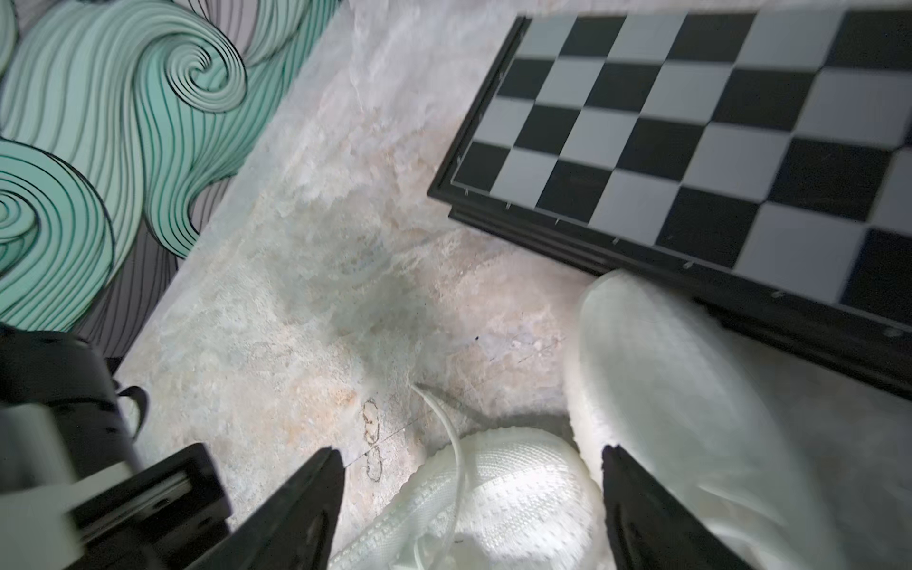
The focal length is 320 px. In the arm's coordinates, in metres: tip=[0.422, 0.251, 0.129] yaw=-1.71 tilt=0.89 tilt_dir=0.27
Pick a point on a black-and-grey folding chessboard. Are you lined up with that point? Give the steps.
Black-and-grey folding chessboard: at (691, 149)
Going straight down, the gripper lands at: (547, 434)
Gap right in the picture ≈ 0.094 m
Gap up in the picture ≈ 0.139 m
Picture right, in the arm's axes = (cos(yaw), sin(yaw)) = (cos(-1.71), sin(-1.71)) = (-0.139, -0.990)
Picture up, in the arm's axes = (-sin(yaw), cos(yaw)) = (0.990, -0.139)
Move = gap right * picture right + gap up * picture up = 0.094 * (-0.139, -0.990) + 0.139 * (0.990, -0.139) = (0.125, -0.112) m
Goal = tip + move = (0.422, 0.251) + (0.125, -0.112) = (0.547, 0.139) m
Length of the move = sqrt(0.125^2 + (-0.112)^2) = 0.168 m
Lined up (within 0.02 m)? 0.168 >= 0.02, so no
